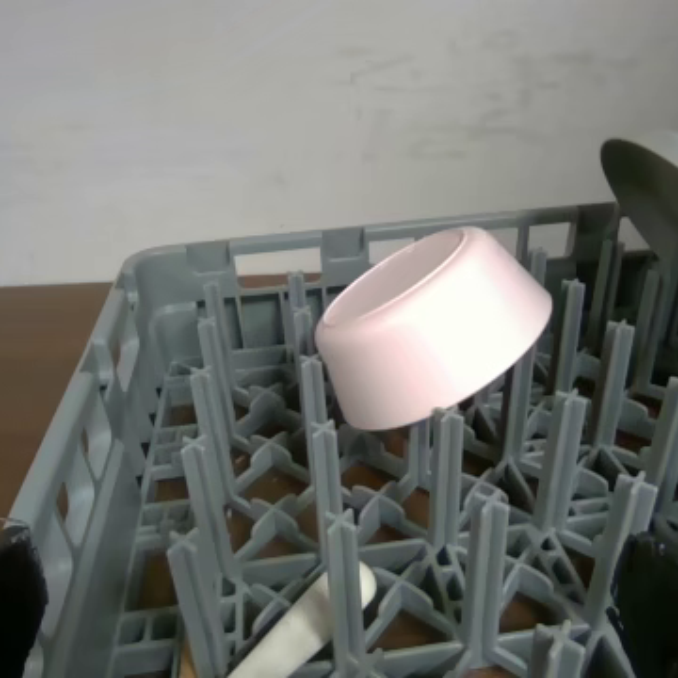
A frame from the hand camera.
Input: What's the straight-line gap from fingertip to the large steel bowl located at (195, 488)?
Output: not in view
Input: At which pixel can you see the small pink bowl, and how far away, in centimetres?
Output: (439, 328), 26.1 centimetres
